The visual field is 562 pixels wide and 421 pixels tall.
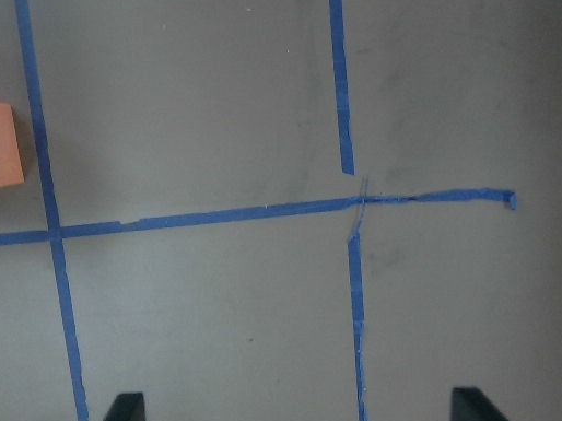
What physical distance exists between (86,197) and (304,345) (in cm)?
21.9

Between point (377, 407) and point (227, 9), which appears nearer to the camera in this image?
point (227, 9)

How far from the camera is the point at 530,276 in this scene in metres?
0.44

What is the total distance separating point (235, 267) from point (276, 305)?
4.7 cm

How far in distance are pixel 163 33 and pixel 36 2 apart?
10.0 centimetres

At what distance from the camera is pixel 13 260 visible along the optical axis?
40.9cm

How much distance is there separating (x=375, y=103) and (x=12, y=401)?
0.40 m

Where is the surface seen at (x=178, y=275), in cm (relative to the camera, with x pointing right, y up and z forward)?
(-8.5, -5.4, 41.8)

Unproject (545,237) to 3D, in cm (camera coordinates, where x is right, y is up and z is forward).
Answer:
(21.9, -2.3, 43.3)

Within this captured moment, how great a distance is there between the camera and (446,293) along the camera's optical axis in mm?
434

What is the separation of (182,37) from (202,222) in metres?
0.15

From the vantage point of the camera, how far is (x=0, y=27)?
387 millimetres

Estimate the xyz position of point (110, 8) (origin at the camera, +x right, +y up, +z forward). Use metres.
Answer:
(-0.132, 0.157, 0.390)

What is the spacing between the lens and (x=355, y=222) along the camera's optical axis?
0.42m

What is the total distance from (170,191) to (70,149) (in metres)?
0.09

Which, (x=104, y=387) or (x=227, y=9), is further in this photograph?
(x=104, y=387)

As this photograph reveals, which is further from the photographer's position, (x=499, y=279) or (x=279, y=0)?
(x=499, y=279)

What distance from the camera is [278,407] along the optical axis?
0.44 meters

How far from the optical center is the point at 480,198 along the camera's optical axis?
1.395ft

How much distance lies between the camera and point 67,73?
394 millimetres

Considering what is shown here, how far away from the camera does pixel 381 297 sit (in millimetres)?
431
